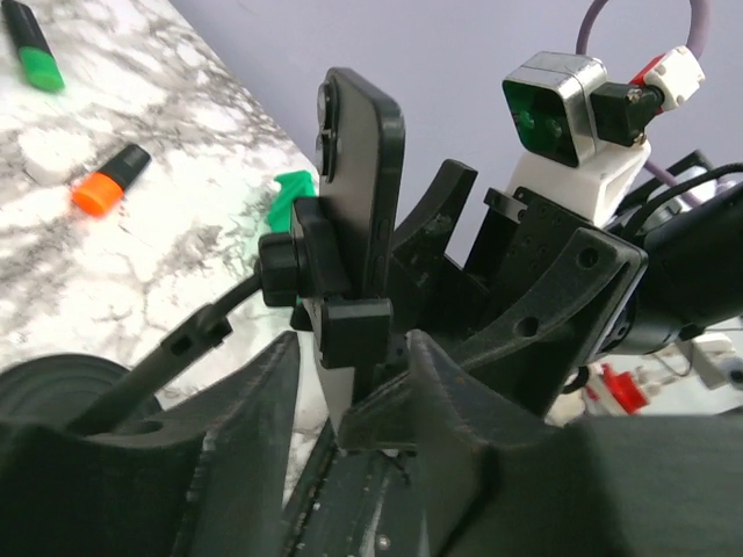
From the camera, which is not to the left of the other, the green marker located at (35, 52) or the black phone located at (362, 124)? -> The black phone
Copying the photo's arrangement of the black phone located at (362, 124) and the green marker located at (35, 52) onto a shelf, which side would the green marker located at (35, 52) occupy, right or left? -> Left
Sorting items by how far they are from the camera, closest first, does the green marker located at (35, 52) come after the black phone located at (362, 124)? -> Yes
